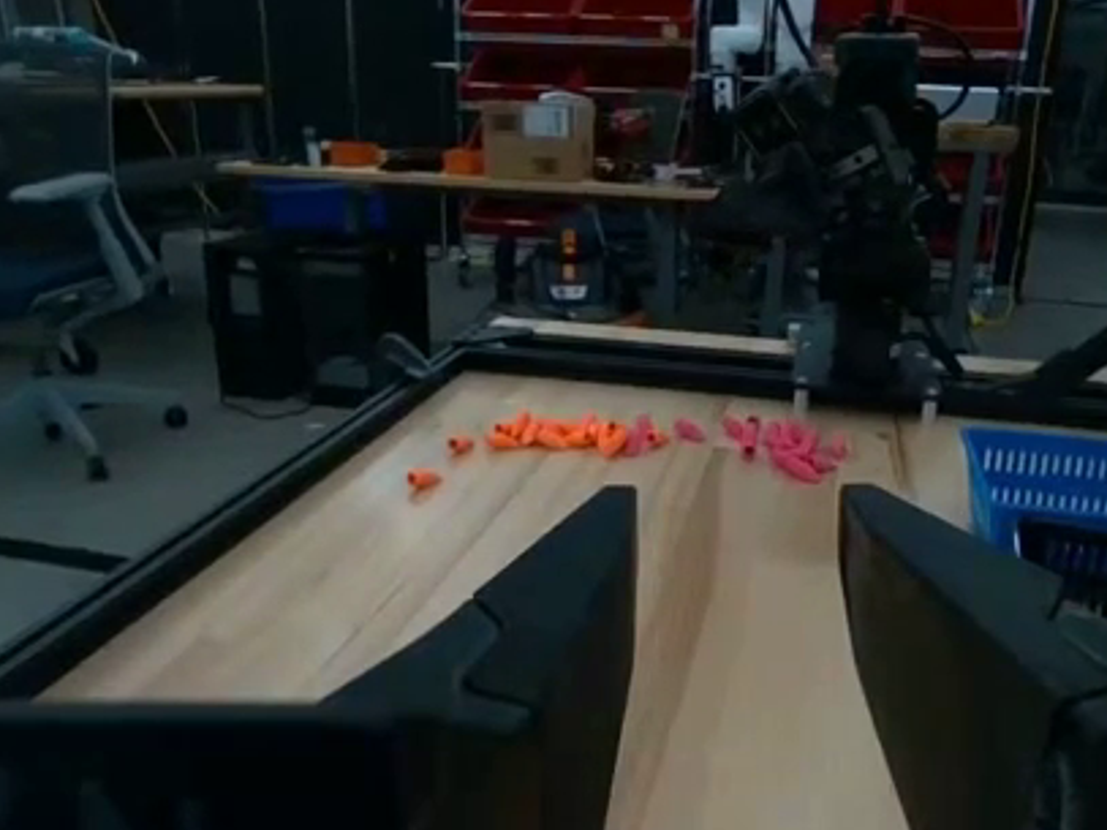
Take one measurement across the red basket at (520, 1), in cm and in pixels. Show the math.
Physical size ≈ 46.7 cm
Edge pixels: (466, 1), (575, 1)
Apparent size = 575 - 466 = 109 px
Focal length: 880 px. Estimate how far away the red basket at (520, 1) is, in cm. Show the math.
Distance = focal length × physical size / apparent size = 880 × 46.7 / 109 = 377.0 cm
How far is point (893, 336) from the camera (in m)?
0.75
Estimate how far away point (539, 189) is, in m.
2.71
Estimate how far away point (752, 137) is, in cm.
62.7
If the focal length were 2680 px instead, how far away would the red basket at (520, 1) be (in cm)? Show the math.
Distance = focal length × physical size / apparent size = 2680 × 46.7 / 109 = 1148.2 cm
